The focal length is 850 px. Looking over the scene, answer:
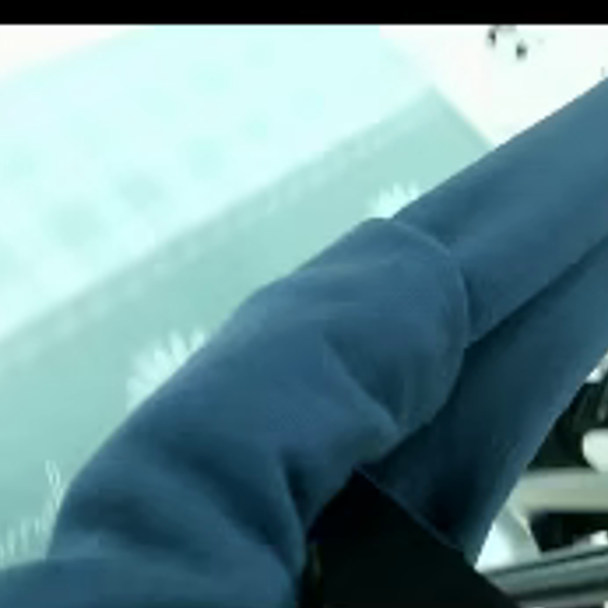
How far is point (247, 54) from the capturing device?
2.989 feet

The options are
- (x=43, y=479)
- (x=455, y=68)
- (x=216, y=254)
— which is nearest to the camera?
(x=43, y=479)

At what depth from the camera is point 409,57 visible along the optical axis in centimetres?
100.5

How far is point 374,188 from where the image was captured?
88.0cm

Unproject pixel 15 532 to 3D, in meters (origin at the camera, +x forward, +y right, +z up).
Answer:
(0.584, -0.202, -0.160)

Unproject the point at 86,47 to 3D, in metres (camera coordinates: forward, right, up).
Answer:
(0.836, -0.214, 0.252)

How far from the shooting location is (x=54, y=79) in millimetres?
803

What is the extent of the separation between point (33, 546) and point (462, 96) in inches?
26.49

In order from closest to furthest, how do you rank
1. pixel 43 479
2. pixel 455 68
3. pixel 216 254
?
pixel 43 479 → pixel 216 254 → pixel 455 68

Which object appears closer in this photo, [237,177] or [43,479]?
[43,479]

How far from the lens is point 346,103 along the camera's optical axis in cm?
92.7

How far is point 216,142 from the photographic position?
83.4 cm

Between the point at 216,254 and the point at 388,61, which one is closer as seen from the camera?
the point at 216,254

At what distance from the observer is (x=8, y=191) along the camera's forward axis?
72.2 centimetres

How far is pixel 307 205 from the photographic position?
0.836 m

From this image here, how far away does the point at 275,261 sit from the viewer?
2.583 ft

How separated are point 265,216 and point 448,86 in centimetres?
31.7

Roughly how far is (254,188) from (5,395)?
0.318 meters

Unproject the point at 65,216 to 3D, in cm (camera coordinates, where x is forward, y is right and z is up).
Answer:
(73.0, -20.6, 7.6)

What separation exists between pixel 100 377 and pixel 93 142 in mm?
239

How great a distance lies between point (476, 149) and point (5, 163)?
1.690ft

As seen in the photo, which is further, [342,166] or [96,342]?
[342,166]

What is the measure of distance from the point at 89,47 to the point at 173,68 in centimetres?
8.4
